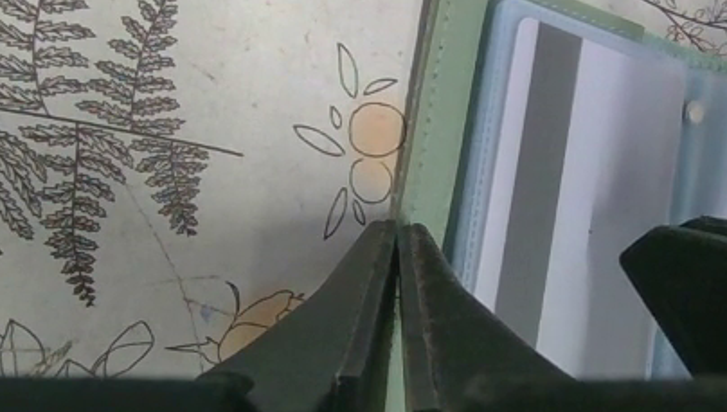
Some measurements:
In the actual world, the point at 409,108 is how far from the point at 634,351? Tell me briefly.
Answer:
Straight-line distance, the point at 409,108 to the point at 634,351: 8.0cm.
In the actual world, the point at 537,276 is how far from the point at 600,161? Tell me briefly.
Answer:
Straight-line distance, the point at 537,276 to the point at 600,161: 3.0cm.
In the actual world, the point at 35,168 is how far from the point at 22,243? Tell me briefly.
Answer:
Straight-line distance, the point at 35,168 to the point at 22,243: 1.2cm.
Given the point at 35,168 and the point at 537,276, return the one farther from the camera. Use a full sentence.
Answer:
Seen from the camera, of the point at 35,168 and the point at 537,276 the further one is the point at 537,276.
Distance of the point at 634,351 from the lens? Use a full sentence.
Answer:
The scene depth at the point at 634,351 is 17.9cm.
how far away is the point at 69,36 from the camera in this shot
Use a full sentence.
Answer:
The scene depth at the point at 69,36 is 12.3cm.
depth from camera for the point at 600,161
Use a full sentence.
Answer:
Judging by eye, the point at 600,161 is 16.8cm from the camera.
